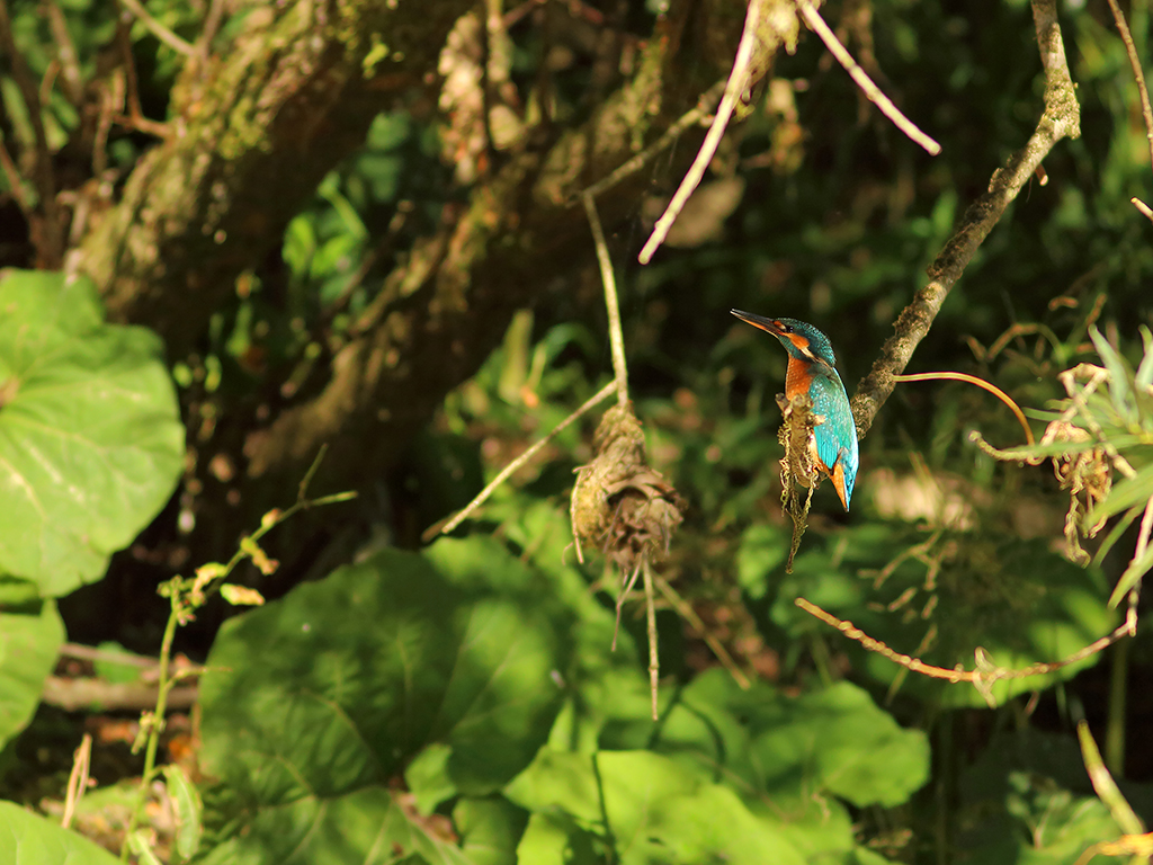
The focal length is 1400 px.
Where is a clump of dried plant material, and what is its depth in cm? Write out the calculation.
Position in the image: (624, 499)
Endpoints: (615, 404), (620, 602)
Size in the image = sqrt((620 - 615)^2 + (602 - 404)^2) = 198 px
Actual size: about 15.8 cm
Distance from the camera = focal length * actual size / size in the image = 1400 * 15.8 / 198 = 111.7 cm
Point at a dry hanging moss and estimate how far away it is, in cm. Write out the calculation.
Position in the image: (797, 463)
Endpoints: (789, 571), (801, 394)
Size in the image = sqrt((801 - 789)^2 + (571 - 394)^2) = 177 px
Actual size: about 11.5 cm
Distance from the camera = focal length * actual size / size in the image = 1400 * 11.5 / 177 = 91.0 cm
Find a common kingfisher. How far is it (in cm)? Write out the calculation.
Position in the image: (821, 397)
Endpoints: (786, 319), (848, 508)
Size in the image = sqrt((848 - 786)^2 + (508 - 319)^2) = 199 px
Actual size: about 12.7 cm
Distance from the camera = focal length * actual size / size in the image = 1400 * 12.7 / 199 = 89.3 cm
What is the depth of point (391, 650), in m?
1.587
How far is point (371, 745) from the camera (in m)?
1.574
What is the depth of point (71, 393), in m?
1.658
